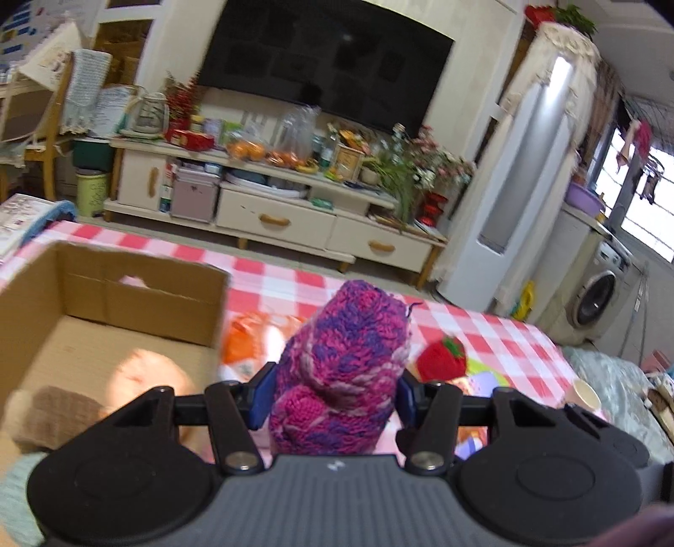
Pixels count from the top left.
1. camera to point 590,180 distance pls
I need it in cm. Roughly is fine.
The scene depth at point 590,180 is 160 centimetres.
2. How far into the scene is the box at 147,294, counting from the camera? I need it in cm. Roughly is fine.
The distance from the camera to the box at 147,294 is 27 centimetres.
